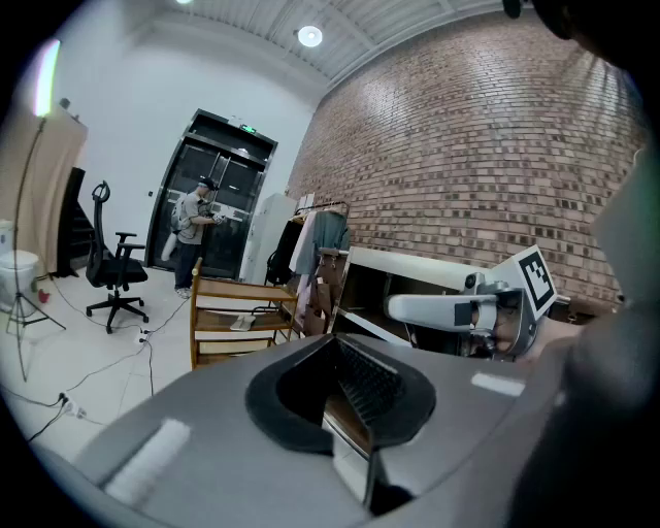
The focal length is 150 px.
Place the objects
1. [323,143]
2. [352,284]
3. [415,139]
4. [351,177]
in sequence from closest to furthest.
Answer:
[352,284]
[415,139]
[351,177]
[323,143]

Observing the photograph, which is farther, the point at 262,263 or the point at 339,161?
the point at 262,263

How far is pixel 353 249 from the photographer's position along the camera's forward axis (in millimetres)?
746

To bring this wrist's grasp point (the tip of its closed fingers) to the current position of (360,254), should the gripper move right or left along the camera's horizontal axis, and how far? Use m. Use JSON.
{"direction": "right", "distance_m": 0.129}

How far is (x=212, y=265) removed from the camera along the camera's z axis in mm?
2727

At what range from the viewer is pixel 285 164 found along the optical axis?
3.151 m

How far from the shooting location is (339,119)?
208.1 centimetres

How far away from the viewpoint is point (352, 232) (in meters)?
1.500

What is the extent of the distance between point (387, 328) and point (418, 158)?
1.308m

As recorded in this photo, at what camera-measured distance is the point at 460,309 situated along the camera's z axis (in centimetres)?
11.0

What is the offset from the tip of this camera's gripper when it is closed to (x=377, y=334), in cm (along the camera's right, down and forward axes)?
(18.3, 24.0, 47.6)

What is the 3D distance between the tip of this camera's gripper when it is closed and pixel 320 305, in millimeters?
760

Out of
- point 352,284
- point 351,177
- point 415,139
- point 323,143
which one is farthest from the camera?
point 323,143

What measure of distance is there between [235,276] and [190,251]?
1.431 m

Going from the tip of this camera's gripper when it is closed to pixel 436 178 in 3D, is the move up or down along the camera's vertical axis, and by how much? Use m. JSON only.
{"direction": "up", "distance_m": 0.662}

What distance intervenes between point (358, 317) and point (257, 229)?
222.2 cm

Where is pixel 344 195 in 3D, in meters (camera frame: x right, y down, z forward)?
(0.158, -0.757, 1.667)

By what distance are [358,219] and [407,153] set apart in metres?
0.758

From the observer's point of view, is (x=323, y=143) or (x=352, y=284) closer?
(x=352, y=284)

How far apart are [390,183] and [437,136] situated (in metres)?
0.575

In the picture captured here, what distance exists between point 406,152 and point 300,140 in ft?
10.553

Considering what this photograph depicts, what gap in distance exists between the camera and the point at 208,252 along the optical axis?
2.649m

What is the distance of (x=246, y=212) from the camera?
2.999 meters

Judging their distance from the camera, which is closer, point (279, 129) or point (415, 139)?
point (415, 139)

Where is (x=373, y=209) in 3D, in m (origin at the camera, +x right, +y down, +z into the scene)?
(0.387, -0.477, 1.338)

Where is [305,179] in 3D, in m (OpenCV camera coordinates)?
(-0.440, -1.455, 2.531)

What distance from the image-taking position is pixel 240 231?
2.982m
